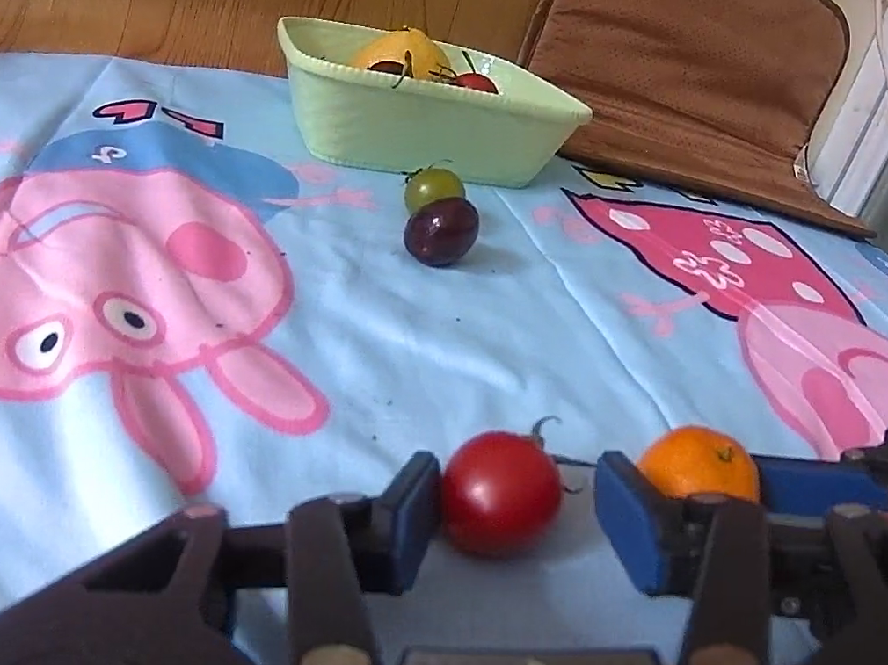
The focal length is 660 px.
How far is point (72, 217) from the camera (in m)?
0.198
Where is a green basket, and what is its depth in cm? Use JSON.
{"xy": [359, 122], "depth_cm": 30.0}
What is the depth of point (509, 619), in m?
0.141
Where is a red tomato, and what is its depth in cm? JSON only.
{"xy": [500, 487], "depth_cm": 14.1}
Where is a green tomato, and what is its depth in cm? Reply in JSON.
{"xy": [426, 185], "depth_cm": 27.6}
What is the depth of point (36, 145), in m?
0.231
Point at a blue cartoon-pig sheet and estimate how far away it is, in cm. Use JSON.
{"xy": [99, 296], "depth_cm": 17.2}
